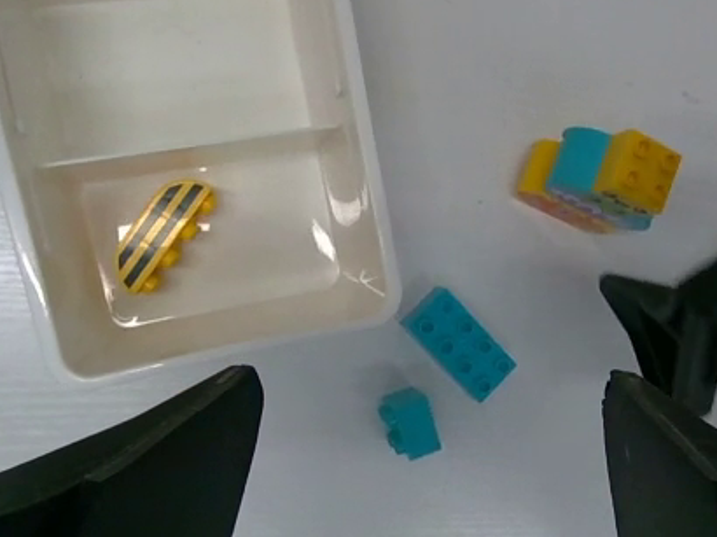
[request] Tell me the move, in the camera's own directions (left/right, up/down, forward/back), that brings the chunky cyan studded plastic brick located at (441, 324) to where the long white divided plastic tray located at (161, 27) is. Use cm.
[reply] 14.2 cm to the left, 15.2 cm up, 3.6 cm back
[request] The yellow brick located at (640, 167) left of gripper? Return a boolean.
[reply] false
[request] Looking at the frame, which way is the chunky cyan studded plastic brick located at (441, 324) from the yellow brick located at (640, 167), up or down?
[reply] down
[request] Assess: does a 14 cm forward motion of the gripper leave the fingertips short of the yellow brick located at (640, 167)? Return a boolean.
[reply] true
